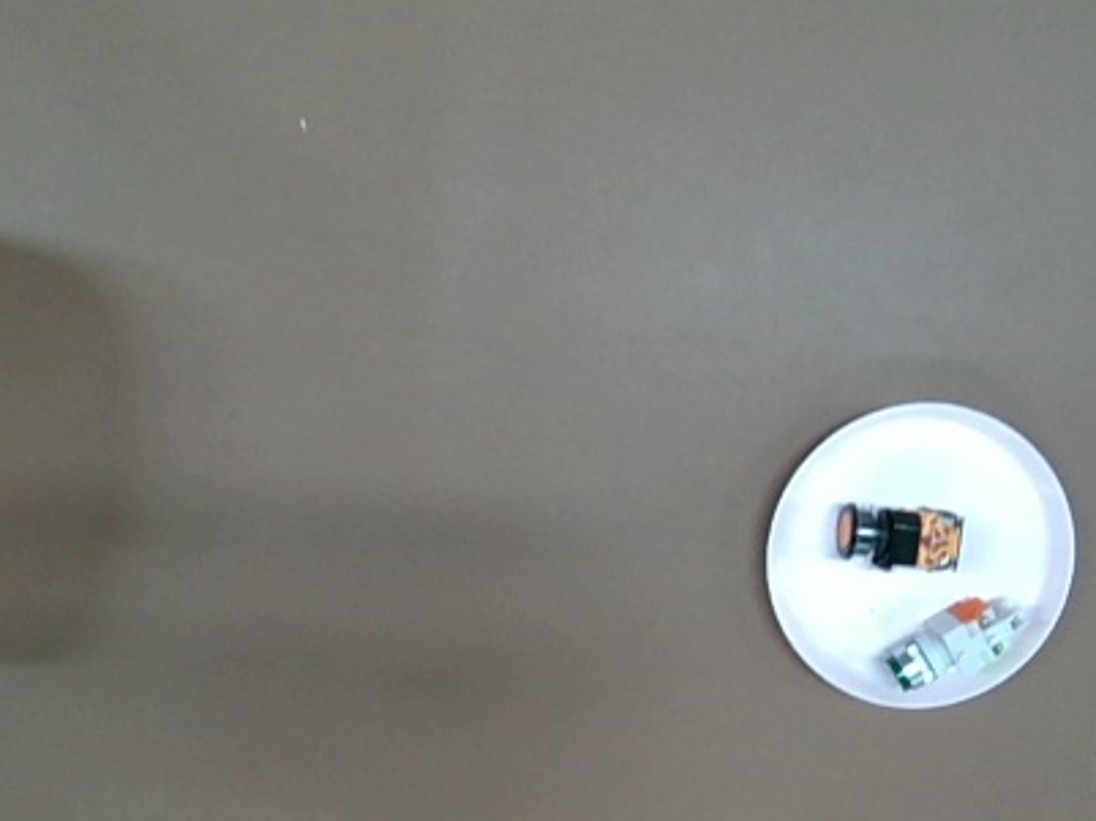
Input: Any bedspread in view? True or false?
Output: False.
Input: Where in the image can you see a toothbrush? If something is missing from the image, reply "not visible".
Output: not visible
